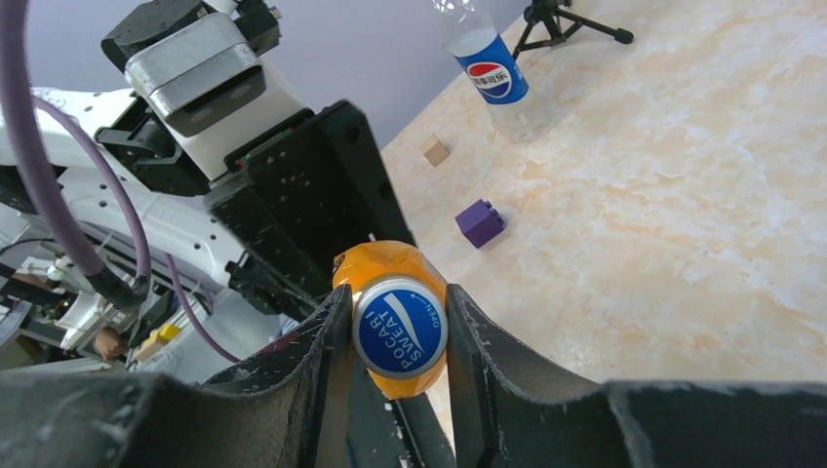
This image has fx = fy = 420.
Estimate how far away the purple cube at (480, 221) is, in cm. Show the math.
True size ≈ 4.4 cm
Opposite edges: (464, 234), (496, 210)
Apparent size = √((496 − 464)² + (234 − 210)²) = 40 px
Distance from the camera = focal length × true size ÷ apparent size = 420 × 4.4 ÷ 40 = 46.2 cm
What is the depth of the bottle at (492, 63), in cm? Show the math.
True size ≈ 5.1 cm
Opposite edges: (469, 77), (510, 53)
Apparent size = √((510 − 469)² + (77 − 53)²) = 48 px
Distance from the camera = focal length × true size ÷ apparent size = 420 × 5.1 ÷ 48 = 44.6 cm
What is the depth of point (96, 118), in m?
0.315
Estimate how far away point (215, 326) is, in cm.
78.0
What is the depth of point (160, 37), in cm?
14.7
